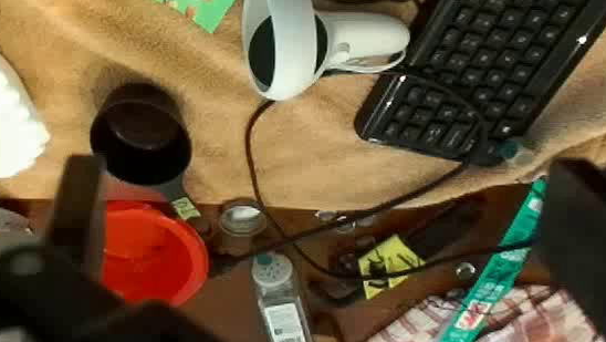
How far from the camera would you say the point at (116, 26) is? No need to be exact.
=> 24 inches.
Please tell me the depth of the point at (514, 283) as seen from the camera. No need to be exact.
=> 34 inches.
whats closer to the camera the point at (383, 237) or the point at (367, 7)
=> The point at (367, 7).
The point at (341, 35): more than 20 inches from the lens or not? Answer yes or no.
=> Yes.
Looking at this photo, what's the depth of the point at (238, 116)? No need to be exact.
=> 27 inches.
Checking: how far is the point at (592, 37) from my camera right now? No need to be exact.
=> 26 inches.
